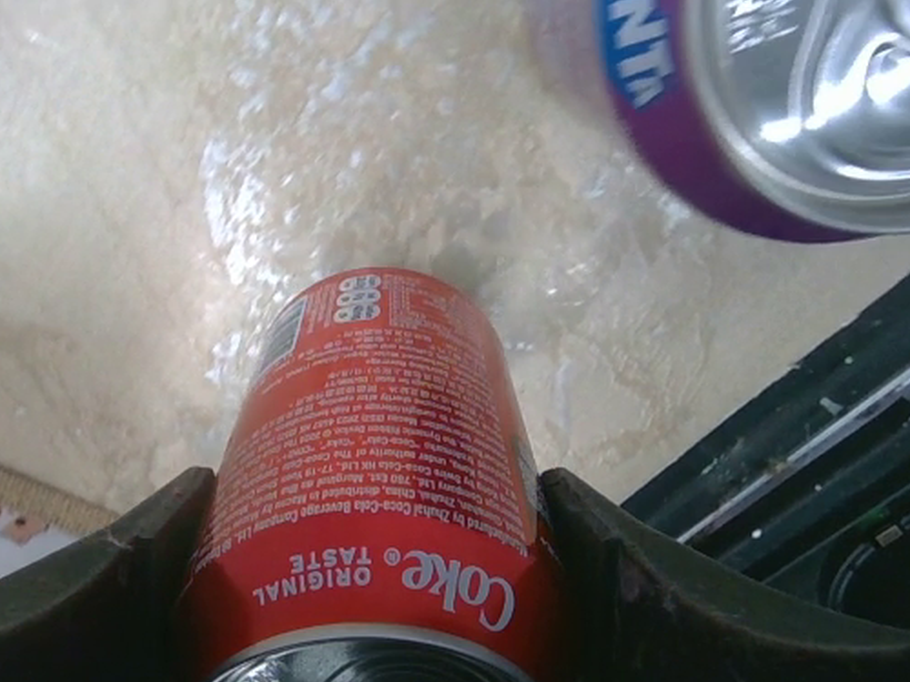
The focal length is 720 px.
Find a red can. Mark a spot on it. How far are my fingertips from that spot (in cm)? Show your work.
Where the fingertips would meet: at (379, 485), depth ≈ 15.0 cm
Red can: at (375, 617), depth ≈ 9.1 cm
Forward = object depth - fingertip depth = 9.1 - 15.0 = -5.9 cm
Right of the fingertips ≈ 0.0 cm
Down from the fingertips ≈ 1.1 cm
Total distance = √(forward² + right² + down²) = √((-5.9)² + 0.0² + 1.1²) = 6.0 cm
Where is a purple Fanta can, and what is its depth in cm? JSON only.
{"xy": [783, 91], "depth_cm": 7.6}
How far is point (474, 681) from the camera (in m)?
0.094
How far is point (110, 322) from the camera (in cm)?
22.1
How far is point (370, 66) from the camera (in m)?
0.181
